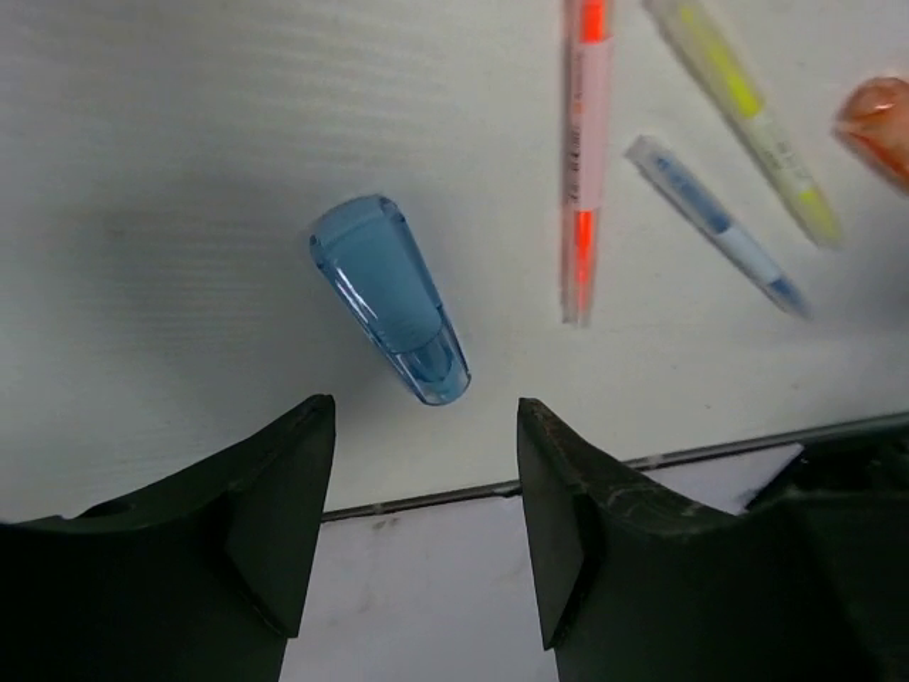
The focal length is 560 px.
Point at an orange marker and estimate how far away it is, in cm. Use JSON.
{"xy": [591, 31], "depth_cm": 13.8}
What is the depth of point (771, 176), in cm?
19.8
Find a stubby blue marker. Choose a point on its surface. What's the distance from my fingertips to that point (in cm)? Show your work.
Where the fingertips would meet: at (423, 409), depth ≈ 14.9 cm
Stubby blue marker: at (364, 249), depth ≈ 14.9 cm
Forward = object depth − fingertip depth = 14.9 − 14.9 = 0.0 cm
Right of the fingertips ≈ -1.6 cm
Down from the fingertips ≈ -4.3 cm
Total distance = √(forward² + right² + down²) = √(0.0² + (-1.6)² + (-4.3)²) = 4.6 cm
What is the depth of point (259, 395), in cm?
18.3
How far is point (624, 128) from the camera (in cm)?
16.6
